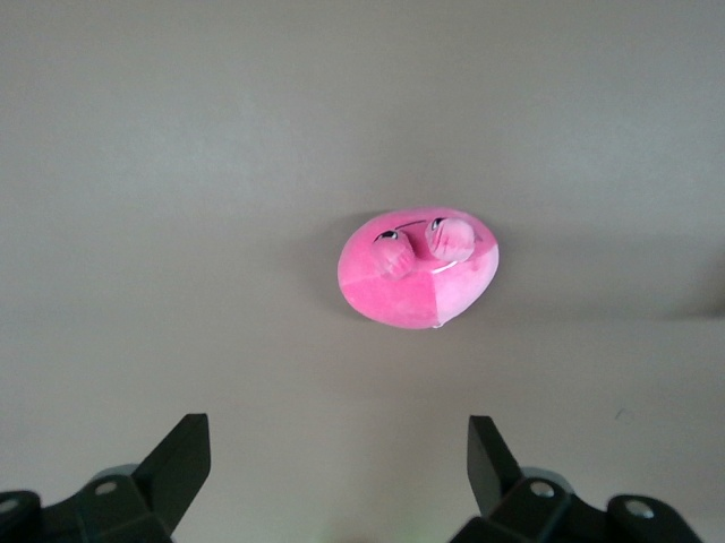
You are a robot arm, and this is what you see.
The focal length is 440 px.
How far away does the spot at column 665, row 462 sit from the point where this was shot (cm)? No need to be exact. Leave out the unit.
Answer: 66
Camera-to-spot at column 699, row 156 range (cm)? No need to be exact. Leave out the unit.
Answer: 57
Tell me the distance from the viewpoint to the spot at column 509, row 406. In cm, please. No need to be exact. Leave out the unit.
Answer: 64
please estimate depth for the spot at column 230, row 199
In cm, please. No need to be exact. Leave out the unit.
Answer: 58
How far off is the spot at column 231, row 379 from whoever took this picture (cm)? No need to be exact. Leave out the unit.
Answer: 63
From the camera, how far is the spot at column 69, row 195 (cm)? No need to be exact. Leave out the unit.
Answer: 58
